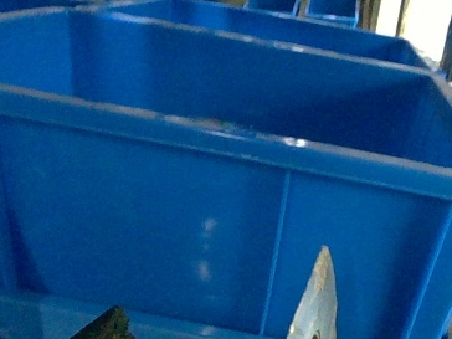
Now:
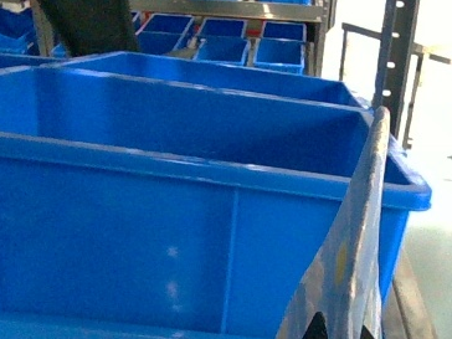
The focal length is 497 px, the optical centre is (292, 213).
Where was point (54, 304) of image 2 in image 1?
[71, 285]
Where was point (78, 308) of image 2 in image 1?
[98, 291]
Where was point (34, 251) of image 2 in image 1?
[48, 224]
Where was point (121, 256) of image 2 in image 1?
[146, 237]
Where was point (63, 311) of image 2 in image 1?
[81, 292]
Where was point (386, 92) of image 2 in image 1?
out of view
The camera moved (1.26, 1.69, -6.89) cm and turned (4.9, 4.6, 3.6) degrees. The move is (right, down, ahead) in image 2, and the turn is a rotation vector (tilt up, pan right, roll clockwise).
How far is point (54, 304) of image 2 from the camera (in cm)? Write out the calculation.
Match in image 1: (71, 285)
Lens distortion: small
With the camera's turn undone = (71, 285) rotated by (-4.9, -4.6, -3.6) degrees = (24, 349)
Shift in y = 349 - 304 = 45 px
Pixels from centre = 349 - 213 = 136 px
Depth = (focal length * move down - pixels from centre * move ahead) / shift = (497 * 1.69 - 136 * (-6.89)) / 45 = (839.93 - (-937.04)) / 45 = 1776.97 / 45 = 39.5 cm
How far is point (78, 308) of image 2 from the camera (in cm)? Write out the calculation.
Match in image 1: (98, 291)
Lens distortion: small
With the camera's turn undone = (98, 291) rotated by (-4.9, -4.6, -3.6) degrees = (53, 353)
Shift in y = 353 - 308 = 45 px
Pixels from centre = 353 - 213 = 140 px
Depth = (focal length * move down - pixels from centre * move ahead) / shift = (497 * 1.69 - 140 * (-6.89)) / 45 = (839.93 - (-964.6)) / 45 = 1804.53 / 45 = 40.1 cm
